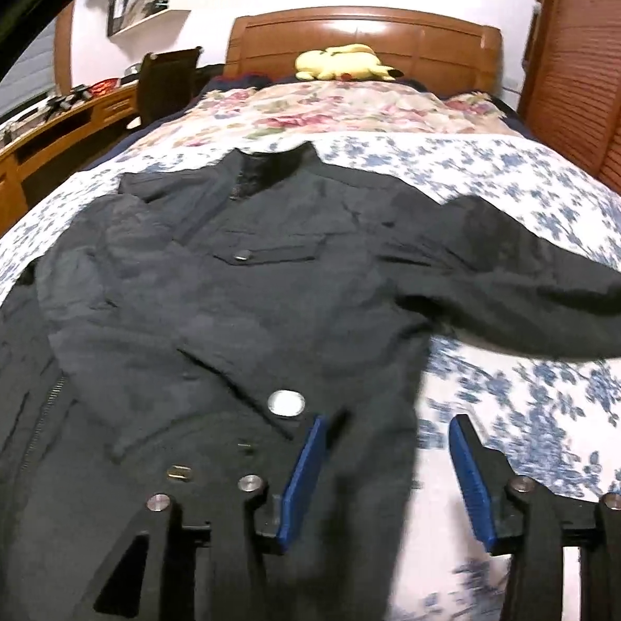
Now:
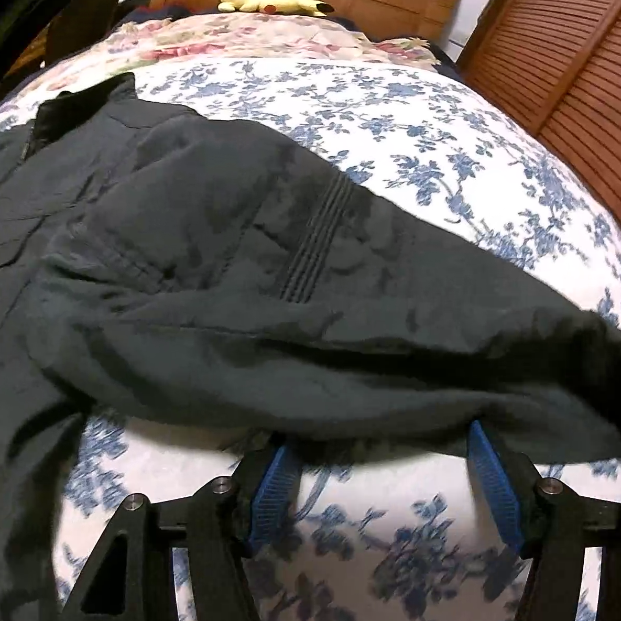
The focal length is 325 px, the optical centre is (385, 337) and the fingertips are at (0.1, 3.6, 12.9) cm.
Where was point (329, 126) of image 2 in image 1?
[485, 193]
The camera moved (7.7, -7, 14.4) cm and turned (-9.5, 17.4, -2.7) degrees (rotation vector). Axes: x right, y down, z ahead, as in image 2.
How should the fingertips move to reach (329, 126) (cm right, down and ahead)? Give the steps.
Match in image 1: (485, 193)
Lens distortion: too large to triangulate
Estimated depth ~ 24.7 cm
Right of the camera ~ -5.1 cm
Down from the camera ~ -19.1 cm
Offset = (right, down, depth) - fingertips = (-5.1, -19.1, 24.7) - (0.1, 3.6, 12.9) = (-5.2, -22.7, 11.8) cm
Is that point where the fingertips would close? no
